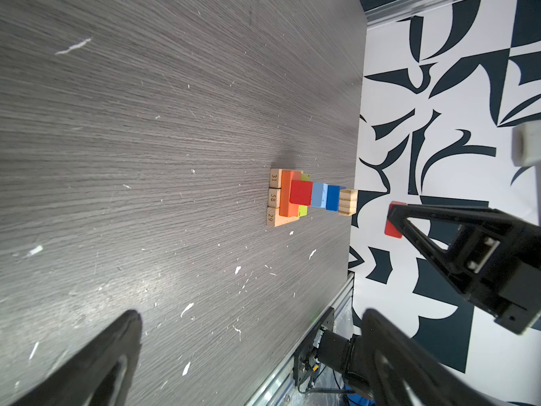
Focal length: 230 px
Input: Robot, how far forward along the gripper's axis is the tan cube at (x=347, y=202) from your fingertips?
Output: Around 6.9 inches.
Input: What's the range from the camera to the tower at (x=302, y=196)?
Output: Around 11.7 inches.
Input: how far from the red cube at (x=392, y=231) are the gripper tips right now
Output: Around 7.4 inches.
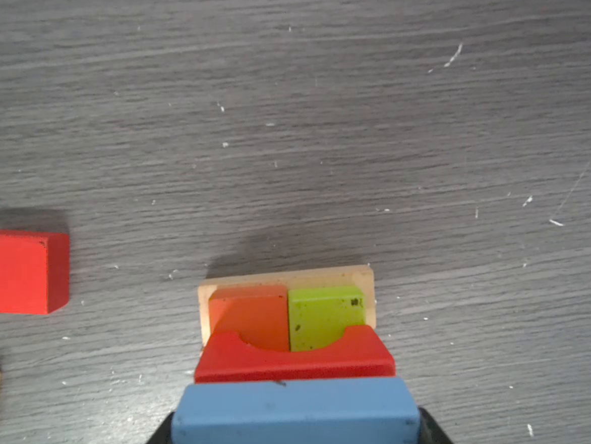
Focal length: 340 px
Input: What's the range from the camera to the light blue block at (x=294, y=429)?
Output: Around 2.8 inches.
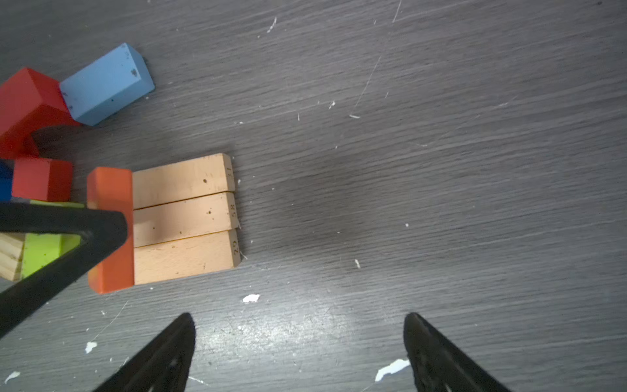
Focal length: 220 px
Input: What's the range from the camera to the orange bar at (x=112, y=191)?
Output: Around 4.7 inches.
